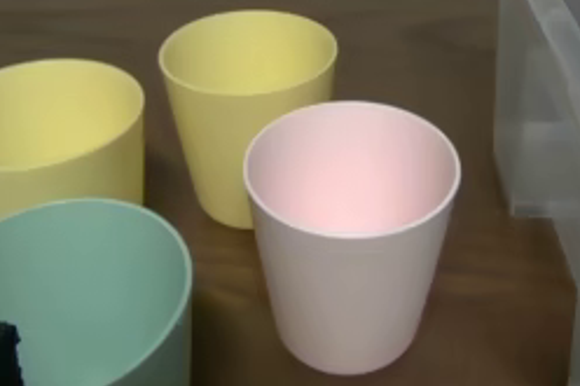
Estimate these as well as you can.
**Question:** length the pink cup seen at 351,164 please
Give it in cm. Reply in plain English.
**Answer:** Approximately 10.1cm.

**Question:** Verify: width of the pink cup seen at 351,164 > 3cm?
**Answer:** yes

**Question:** What's the camera's distance to the mint cup seen at 76,272, in cm? Reply in plain English.
**Answer:** 25.3cm, roughly.

**Question:** Next, the distance between the mint cup seen at 76,272 and the pink cup seen at 351,164. Give it in cm. Reply in plain English.
**Answer:** It comes to 10.9cm.

